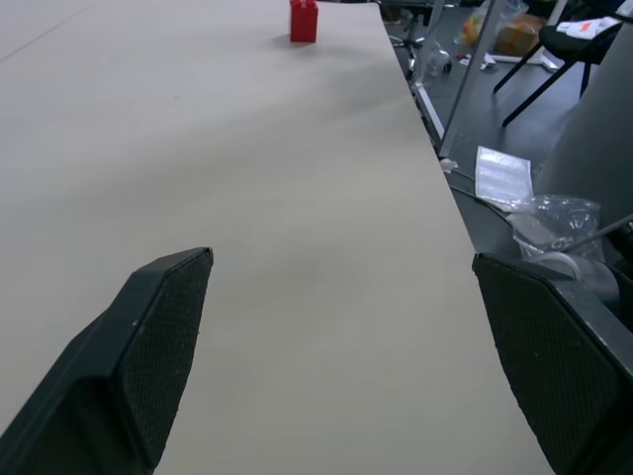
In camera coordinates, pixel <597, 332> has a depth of 6 cm.
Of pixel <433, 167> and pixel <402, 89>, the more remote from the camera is pixel <402, 89>.
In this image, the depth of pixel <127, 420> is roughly 6 cm.
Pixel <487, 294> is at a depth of 10 cm.
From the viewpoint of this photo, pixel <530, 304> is 8 cm away.
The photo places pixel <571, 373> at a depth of 7 cm.
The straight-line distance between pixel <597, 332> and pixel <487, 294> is 3 cm.
